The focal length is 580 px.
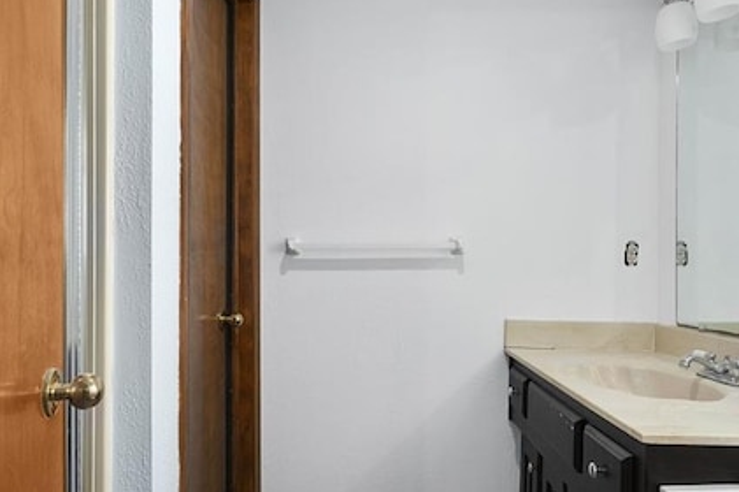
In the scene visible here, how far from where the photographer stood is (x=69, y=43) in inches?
36.9

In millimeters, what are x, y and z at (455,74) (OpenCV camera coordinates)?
(331, -657, 2243)

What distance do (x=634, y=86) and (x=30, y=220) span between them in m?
2.10

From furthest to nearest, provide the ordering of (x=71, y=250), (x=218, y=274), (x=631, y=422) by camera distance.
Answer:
(x=218, y=274) → (x=631, y=422) → (x=71, y=250)

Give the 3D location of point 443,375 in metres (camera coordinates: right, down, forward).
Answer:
(0.28, 0.49, 2.22)

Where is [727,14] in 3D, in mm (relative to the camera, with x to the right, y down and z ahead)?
(1028, -662, 1670)

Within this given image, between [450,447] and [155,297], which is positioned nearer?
[155,297]

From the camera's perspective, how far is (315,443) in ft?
7.35

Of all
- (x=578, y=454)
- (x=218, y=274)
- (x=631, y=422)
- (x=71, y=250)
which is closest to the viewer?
(x=71, y=250)

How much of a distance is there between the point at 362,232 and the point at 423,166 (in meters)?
0.35

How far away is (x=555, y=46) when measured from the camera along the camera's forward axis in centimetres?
222

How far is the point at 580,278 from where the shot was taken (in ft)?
7.23

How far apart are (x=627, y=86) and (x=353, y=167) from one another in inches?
42.6

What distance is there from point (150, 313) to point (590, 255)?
1.68 metres

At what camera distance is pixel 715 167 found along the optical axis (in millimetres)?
1867

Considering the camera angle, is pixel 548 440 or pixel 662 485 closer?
pixel 662 485

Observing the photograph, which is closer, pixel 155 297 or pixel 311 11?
pixel 155 297

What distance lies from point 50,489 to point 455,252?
160 centimetres

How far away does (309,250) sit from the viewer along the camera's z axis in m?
2.24

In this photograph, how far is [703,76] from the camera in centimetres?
194

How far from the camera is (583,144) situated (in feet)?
7.26

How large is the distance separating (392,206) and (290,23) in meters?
0.81

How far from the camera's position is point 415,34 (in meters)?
2.25
